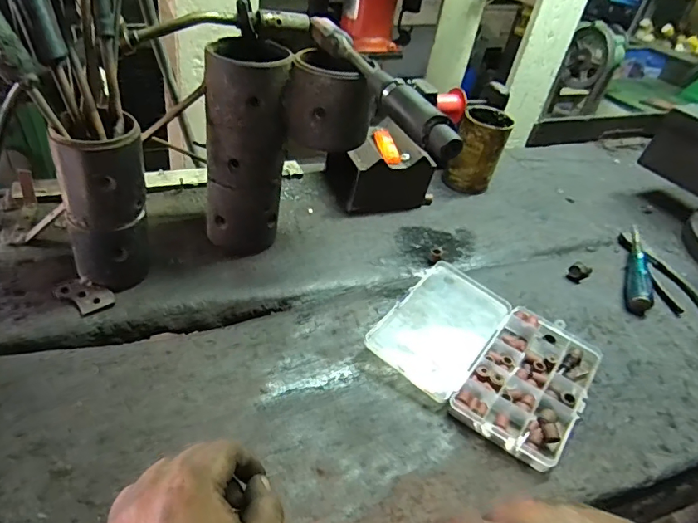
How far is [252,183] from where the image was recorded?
1.743ft

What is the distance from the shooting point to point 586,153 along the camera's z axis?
39.61 inches

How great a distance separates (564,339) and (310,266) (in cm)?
29.7

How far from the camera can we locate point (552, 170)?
0.924m

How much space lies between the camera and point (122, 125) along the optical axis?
443mm

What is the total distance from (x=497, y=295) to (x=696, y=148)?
0.442 m

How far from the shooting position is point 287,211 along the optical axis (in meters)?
0.674

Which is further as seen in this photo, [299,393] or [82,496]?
[299,393]

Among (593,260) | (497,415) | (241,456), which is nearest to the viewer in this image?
(241,456)

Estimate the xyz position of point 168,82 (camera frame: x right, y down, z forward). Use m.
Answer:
(-0.238, -0.233, 0.598)

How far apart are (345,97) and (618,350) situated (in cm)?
41.6

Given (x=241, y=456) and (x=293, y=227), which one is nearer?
(x=241, y=456)

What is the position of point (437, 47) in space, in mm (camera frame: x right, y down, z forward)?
(213, -534, 1233)

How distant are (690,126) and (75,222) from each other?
87.5cm

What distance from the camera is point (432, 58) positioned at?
4.118 feet

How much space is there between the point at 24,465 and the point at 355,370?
0.998 feet

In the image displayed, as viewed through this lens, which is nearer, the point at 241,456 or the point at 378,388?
the point at 241,456

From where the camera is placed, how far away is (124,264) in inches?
18.98

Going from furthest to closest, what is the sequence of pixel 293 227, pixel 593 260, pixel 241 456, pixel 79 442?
pixel 593 260
pixel 293 227
pixel 79 442
pixel 241 456

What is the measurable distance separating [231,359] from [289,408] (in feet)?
0.253

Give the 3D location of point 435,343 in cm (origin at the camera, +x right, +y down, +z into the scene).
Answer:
(8.7, 8.7, 51.8)

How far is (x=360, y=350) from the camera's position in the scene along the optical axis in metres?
0.513

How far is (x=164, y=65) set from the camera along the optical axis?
58.1cm
